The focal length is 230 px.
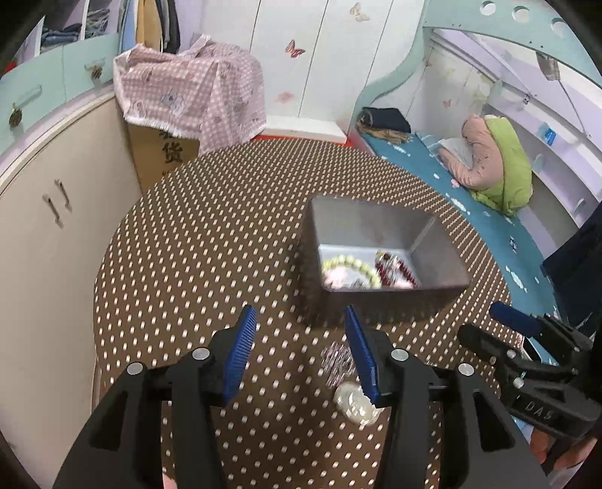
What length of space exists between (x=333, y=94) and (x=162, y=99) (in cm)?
116.3

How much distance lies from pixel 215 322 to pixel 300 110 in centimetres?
163.3

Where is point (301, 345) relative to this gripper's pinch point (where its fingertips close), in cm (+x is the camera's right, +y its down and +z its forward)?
(0.0, 4.3, 5.3)

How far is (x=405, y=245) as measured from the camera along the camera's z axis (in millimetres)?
262

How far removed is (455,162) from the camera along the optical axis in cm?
122.0

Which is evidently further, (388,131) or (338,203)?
(388,131)

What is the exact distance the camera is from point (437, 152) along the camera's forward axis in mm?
1374

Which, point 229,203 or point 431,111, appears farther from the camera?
point 431,111

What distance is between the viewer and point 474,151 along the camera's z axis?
1.086 meters

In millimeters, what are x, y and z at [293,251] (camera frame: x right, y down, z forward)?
(-10, -1, 246)

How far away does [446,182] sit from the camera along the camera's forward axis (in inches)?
45.09

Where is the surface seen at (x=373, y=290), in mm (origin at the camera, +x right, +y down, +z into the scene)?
(47, 25, 147)

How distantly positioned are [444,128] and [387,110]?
64.1 centimetres

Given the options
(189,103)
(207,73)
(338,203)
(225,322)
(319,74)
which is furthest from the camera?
(319,74)

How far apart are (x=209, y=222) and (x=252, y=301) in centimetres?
11.3

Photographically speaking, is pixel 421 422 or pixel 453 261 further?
pixel 453 261

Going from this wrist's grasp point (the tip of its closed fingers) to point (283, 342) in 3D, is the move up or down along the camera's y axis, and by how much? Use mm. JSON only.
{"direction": "down", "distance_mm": 41}

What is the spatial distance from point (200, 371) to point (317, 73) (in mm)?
1687

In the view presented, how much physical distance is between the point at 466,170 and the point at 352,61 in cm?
103.5

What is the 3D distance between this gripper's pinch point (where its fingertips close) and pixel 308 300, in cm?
5.1

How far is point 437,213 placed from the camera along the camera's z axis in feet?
1.165

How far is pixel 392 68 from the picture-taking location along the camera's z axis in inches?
45.42

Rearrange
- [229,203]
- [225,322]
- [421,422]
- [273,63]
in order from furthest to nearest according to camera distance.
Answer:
[273,63] → [229,203] → [225,322] → [421,422]

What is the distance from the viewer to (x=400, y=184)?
388mm

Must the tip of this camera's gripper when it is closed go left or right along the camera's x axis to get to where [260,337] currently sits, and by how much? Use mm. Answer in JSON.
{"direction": "left", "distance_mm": 34}

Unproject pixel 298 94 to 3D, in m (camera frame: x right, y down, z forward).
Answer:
(-0.023, -1.075, 1.328)

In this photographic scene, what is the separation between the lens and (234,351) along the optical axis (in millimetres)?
81
